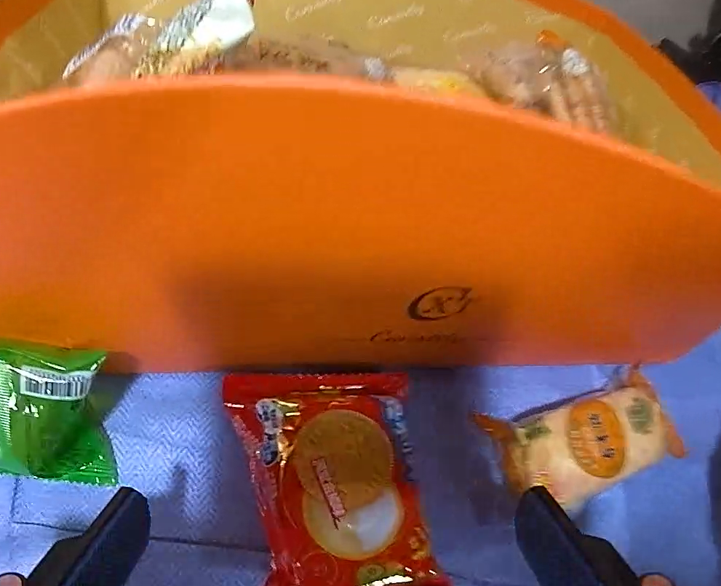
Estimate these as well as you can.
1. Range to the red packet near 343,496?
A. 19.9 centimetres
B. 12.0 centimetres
B
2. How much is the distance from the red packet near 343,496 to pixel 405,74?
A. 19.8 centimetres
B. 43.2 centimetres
A
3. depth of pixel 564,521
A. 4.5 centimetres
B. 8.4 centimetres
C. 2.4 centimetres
B
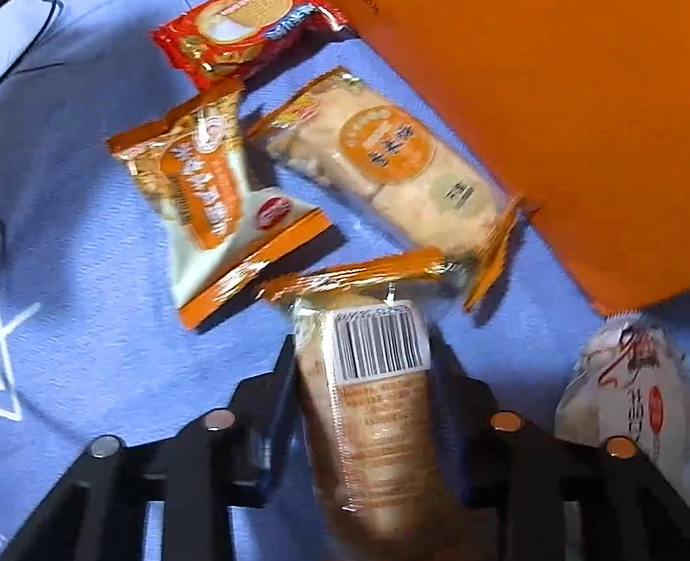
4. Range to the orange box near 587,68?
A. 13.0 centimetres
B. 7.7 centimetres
B
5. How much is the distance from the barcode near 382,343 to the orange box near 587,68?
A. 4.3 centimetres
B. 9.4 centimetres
B
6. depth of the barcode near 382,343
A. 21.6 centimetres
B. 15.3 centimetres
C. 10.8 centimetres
C
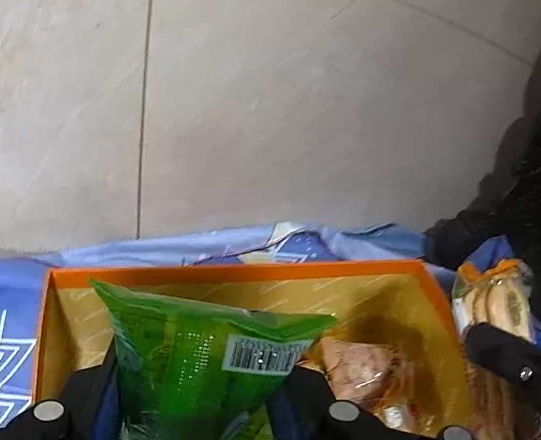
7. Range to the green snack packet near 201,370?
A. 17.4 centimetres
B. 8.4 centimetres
B
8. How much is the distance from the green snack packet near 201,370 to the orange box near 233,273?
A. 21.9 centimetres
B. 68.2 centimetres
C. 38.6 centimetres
A
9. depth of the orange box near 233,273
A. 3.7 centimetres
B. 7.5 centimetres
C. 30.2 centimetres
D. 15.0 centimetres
C
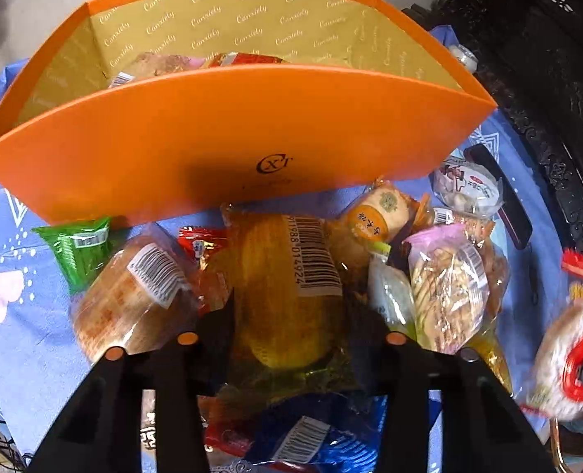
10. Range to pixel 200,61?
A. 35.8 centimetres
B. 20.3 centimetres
B
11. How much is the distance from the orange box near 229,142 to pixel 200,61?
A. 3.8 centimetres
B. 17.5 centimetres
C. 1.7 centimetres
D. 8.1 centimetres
B
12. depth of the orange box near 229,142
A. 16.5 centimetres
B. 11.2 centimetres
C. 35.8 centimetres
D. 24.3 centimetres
B
